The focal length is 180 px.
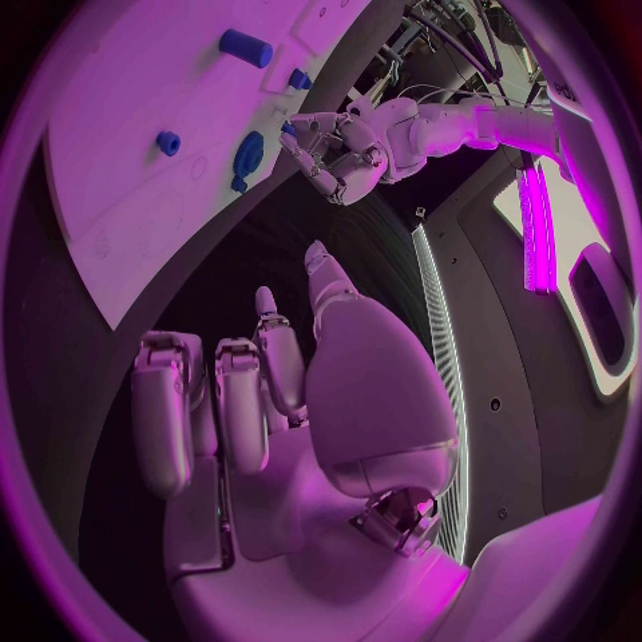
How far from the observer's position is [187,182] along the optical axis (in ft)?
0.477

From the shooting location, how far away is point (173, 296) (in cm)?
26.7

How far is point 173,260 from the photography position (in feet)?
0.767

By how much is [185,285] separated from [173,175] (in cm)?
21.5

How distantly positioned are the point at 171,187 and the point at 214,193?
0.096 metres

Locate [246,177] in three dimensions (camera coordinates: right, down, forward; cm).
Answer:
(-12.8, -21.1, 27.7)

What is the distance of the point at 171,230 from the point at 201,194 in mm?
54

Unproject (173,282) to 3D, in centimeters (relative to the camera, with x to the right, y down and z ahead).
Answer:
(-25.1, -5.3, 25.5)

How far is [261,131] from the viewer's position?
0.704 ft

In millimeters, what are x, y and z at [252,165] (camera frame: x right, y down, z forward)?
(-100, -193, 230)

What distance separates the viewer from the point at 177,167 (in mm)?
117

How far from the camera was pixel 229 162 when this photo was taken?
197 millimetres

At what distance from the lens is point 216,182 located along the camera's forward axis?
7.82 inches

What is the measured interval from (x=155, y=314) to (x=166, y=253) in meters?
0.112

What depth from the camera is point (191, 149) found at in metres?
0.119

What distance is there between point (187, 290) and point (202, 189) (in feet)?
0.581

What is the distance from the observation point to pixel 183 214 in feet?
0.564
